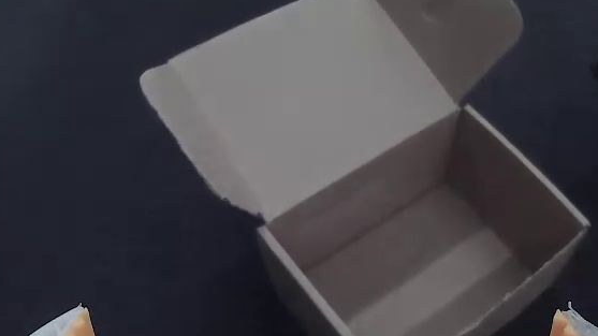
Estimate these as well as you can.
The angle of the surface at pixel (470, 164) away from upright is 1°.
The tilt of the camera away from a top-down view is 38°.
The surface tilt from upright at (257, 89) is 67°.
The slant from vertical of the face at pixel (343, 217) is 1°.
